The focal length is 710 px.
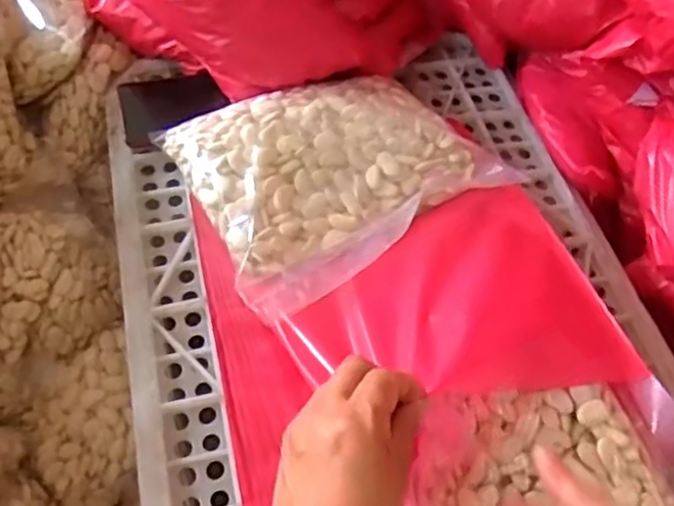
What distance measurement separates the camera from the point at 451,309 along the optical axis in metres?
0.496

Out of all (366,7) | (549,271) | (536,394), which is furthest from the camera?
(366,7)

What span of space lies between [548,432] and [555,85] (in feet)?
1.180

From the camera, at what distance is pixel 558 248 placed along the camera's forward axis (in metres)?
0.546

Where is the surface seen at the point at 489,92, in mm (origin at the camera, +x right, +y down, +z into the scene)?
(156, -164, 727)

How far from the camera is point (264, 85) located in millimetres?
636

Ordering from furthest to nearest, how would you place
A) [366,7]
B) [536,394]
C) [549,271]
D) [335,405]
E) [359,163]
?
[366,7] > [359,163] > [549,271] > [536,394] > [335,405]

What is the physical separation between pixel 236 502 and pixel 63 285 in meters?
0.259

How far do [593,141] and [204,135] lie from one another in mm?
365

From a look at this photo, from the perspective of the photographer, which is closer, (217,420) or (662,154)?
(217,420)

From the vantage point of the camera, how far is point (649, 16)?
0.566 m

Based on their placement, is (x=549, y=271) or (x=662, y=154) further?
(x=662, y=154)

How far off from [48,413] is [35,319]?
3.27 inches

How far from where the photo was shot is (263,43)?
2.029 feet

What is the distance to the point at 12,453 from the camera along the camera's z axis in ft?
1.896

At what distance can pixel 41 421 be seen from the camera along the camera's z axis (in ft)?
2.010

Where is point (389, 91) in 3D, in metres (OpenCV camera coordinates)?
(0.047, -0.147, 0.647)

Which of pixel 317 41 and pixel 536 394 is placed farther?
pixel 317 41

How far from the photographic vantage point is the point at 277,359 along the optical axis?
0.511m

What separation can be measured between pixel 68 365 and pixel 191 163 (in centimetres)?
20.8

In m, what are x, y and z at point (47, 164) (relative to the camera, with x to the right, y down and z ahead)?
(-0.277, -0.084, 0.682)

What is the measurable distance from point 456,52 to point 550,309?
36.0 cm

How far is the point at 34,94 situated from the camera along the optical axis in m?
0.676
